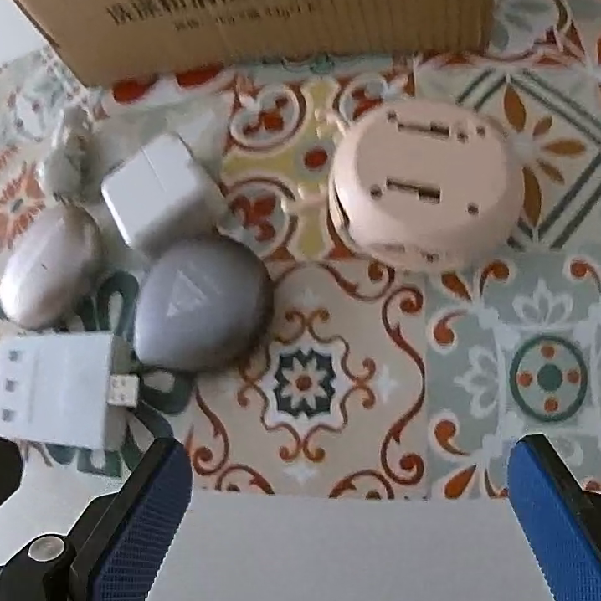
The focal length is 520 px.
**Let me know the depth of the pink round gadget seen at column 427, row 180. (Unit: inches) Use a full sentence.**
Relative to the camera, the pink round gadget seen at column 427, row 180 sits at a depth of 6.7 in.

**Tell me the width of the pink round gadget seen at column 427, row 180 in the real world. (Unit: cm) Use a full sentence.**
Side to side, the width of the pink round gadget seen at column 427, row 180 is about 6.8 cm.

